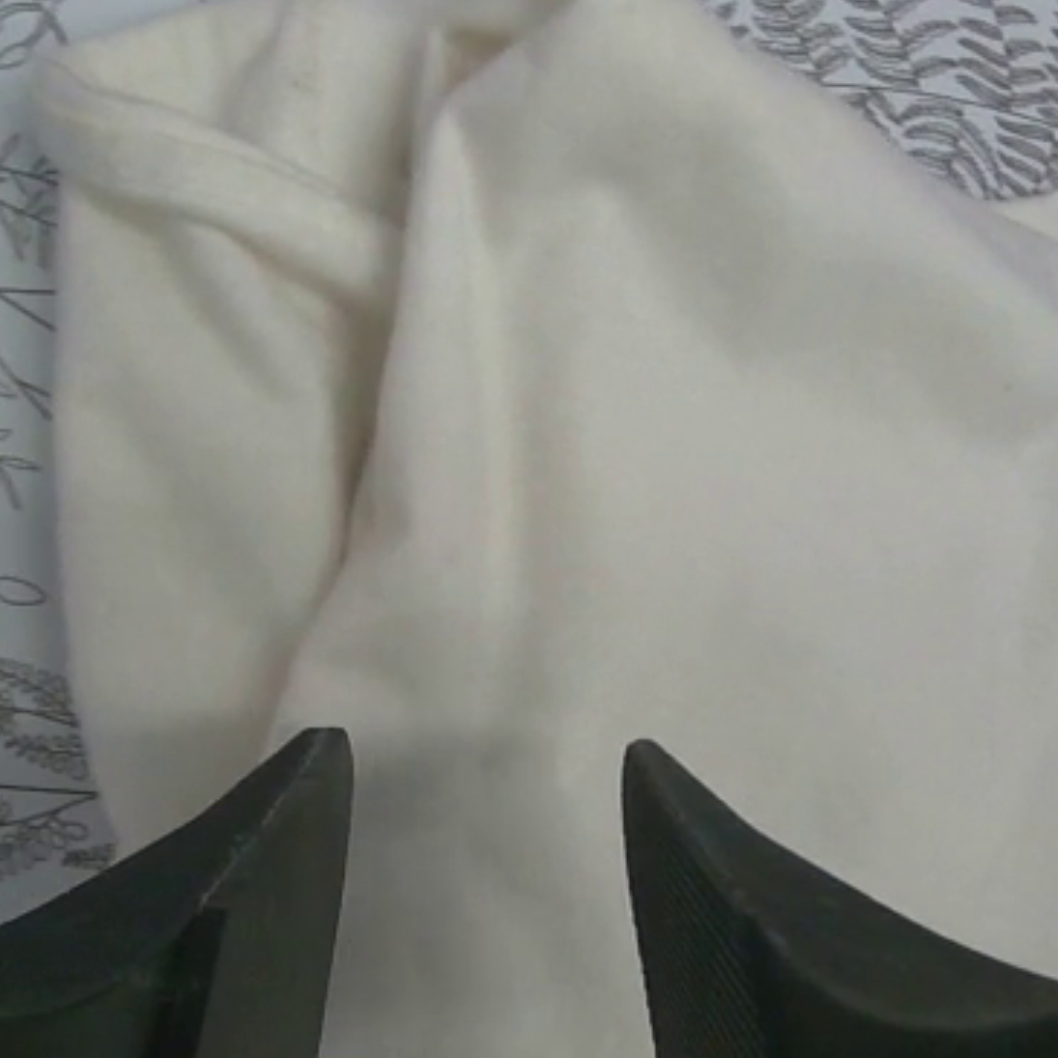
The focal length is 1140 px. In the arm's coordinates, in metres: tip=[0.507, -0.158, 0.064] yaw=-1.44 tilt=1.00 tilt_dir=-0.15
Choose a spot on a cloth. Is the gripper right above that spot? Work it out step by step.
Cloth: pixel (546, 398)
Where the gripper would land: (436, 756)
Gap right in the image: about 0.014 m
Gap up in the image: about 0.053 m
Image right, in the arm's axes = (cos(yaw), sin(yaw)) = (cos(-1.44), sin(-1.44)) = (0.130, -0.991)
Image up, in the arm's axes = (-sin(yaw), cos(yaw)) = (0.991, 0.130)
Move = gap right * image right + gap up * image up = 0.014 * (0.130, -0.991) + 0.053 * (0.991, 0.130) = (0.054, -0.007) m
New position = tip + move = (0.507, -0.158) + (0.054, -0.007) = (0.561, -0.165) m
Distance to move = sqrt(0.054^2 + (-0.007)^2) = 0.054 m
Lined up (within 0.02 m)? 0.054 >= 0.02, so no
